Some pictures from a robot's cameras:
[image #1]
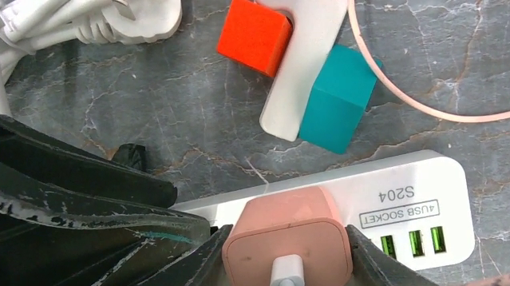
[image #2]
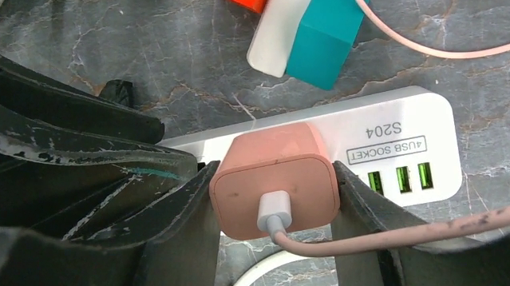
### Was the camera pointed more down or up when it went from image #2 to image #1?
up

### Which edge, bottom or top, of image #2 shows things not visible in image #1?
bottom

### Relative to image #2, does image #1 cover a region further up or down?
up

